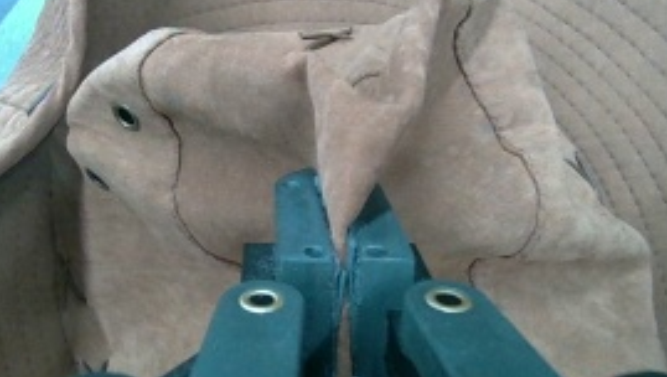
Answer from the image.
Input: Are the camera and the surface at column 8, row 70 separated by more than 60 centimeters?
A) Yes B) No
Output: A) Yes
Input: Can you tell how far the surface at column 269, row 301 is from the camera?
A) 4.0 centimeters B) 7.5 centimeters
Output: B) 7.5 centimeters
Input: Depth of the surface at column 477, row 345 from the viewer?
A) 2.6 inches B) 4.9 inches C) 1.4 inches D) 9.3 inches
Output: A) 2.6 inches
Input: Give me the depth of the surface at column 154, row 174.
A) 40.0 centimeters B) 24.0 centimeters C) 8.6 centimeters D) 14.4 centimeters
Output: D) 14.4 centimeters
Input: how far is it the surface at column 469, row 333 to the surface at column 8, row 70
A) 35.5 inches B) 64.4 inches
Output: B) 64.4 inches
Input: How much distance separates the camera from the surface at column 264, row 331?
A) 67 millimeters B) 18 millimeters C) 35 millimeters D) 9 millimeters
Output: A) 67 millimeters
